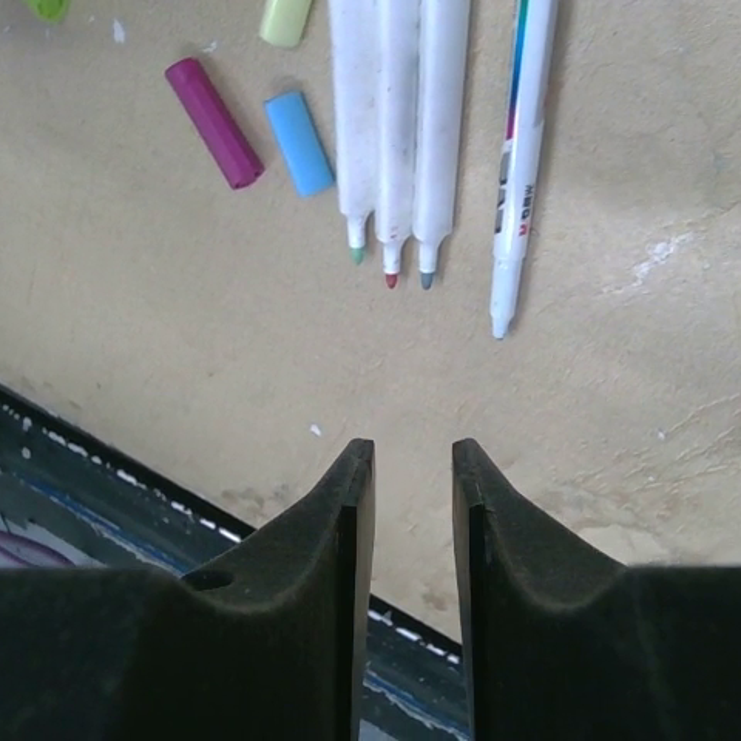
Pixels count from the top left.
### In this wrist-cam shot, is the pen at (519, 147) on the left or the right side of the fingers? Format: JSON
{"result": "right"}

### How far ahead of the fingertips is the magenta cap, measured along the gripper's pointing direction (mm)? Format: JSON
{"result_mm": 114}

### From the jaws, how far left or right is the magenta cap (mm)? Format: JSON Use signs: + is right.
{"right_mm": -64}

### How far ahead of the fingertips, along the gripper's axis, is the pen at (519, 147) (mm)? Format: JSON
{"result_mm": 76}

